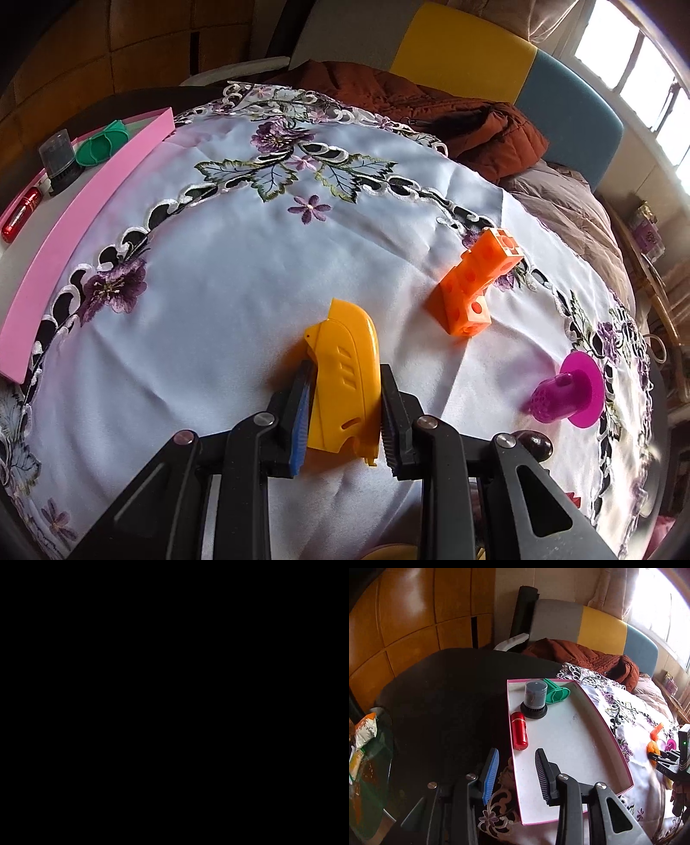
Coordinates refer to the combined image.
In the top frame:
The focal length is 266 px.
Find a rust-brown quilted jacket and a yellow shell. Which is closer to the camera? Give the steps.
Rust-brown quilted jacket: pixel (453, 117), depth ≈ 42.1 cm
Yellow shell: pixel (345, 384), depth ≈ 10.1 cm
Depths: 10.1 < 42.1
Answer: yellow shell
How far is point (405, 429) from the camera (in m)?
0.08
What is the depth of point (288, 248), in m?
0.15
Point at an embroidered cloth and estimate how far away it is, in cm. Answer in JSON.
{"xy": [215, 280], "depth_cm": 13.1}
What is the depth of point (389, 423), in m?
0.08
